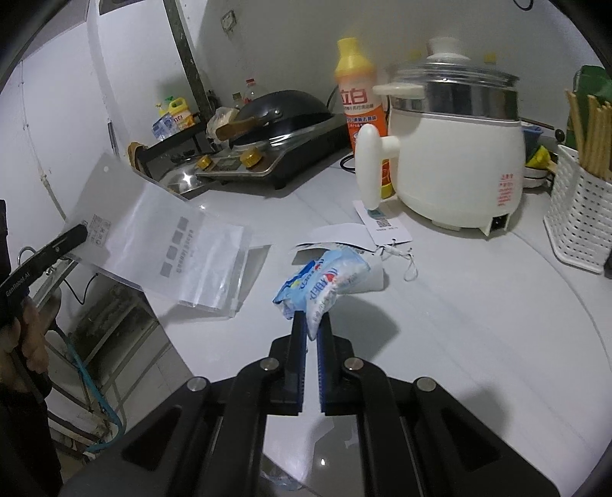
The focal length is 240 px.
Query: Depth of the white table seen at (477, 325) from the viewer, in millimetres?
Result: 153 millimetres
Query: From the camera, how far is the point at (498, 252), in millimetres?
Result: 198 millimetres
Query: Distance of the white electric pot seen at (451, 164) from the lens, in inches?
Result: 7.1 inches
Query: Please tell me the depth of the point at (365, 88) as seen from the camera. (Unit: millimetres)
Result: 223 millimetres
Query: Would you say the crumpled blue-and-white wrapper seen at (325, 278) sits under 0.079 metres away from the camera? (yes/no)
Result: no
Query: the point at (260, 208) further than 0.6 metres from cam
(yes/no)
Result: no
